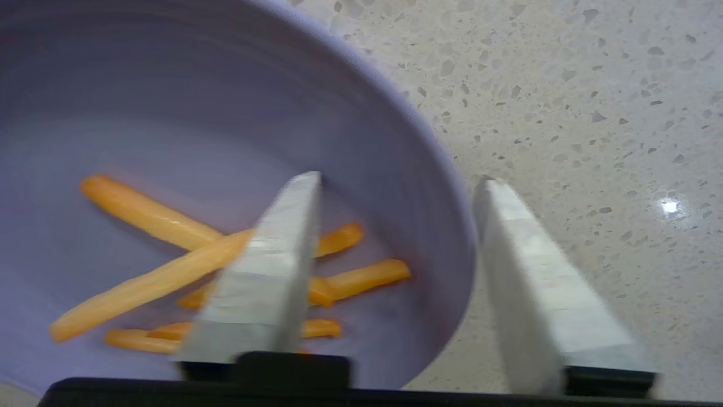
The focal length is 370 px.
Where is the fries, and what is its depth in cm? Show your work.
Position in the image: (147, 214)
Opposite edges: (82, 181), (205, 244)
Span in the image = √((205 − 82)² + (244 − 181)²) = 138 px
Real span ≈ 4.7 cm
Distance from the camera = focal length × real span ÷ span in the image = 370 × 4.7 ÷ 138 = 12.6 cm
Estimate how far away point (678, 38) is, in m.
0.11
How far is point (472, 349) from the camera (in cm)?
19.7
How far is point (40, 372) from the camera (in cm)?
15.3
